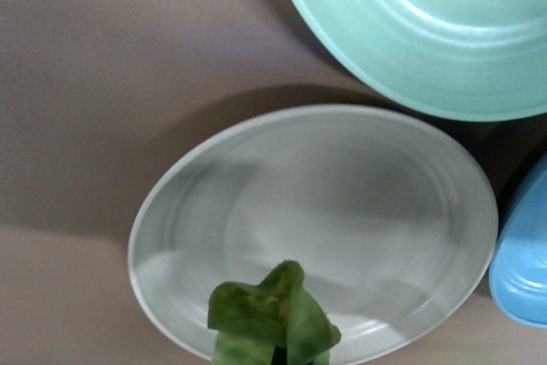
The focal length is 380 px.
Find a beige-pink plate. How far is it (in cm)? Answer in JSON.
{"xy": [326, 209], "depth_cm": 20.4}
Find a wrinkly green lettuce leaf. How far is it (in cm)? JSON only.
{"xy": [264, 309], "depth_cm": 14.0}
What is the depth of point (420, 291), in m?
0.25
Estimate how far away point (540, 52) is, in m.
0.16
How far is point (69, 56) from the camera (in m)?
0.14
